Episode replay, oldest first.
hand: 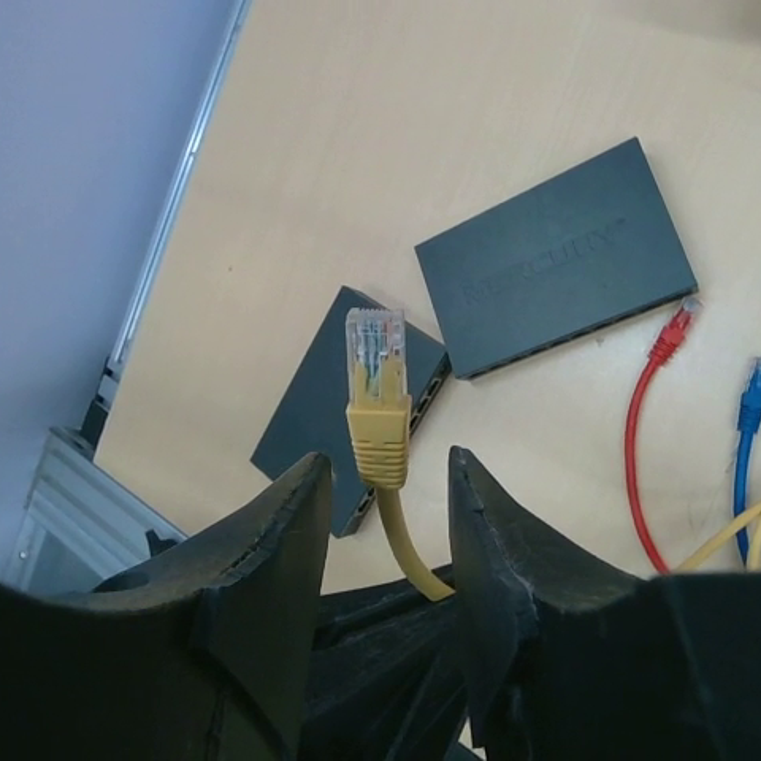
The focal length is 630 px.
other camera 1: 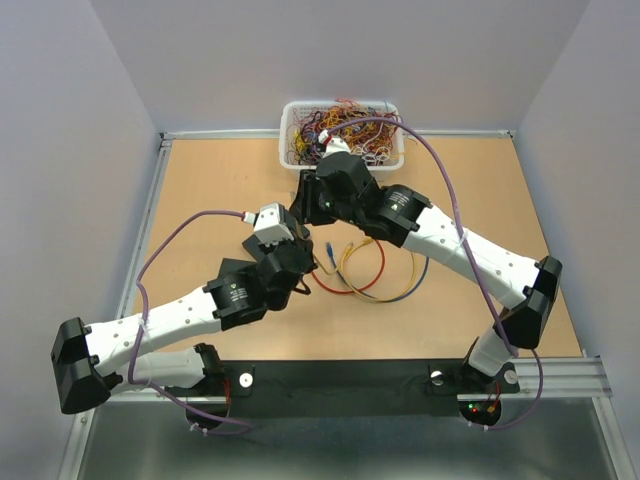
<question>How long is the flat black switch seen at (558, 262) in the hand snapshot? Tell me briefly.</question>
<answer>Probably 15.6 cm.</answer>
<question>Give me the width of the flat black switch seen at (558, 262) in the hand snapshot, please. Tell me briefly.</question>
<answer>Maybe 10.1 cm.</answer>
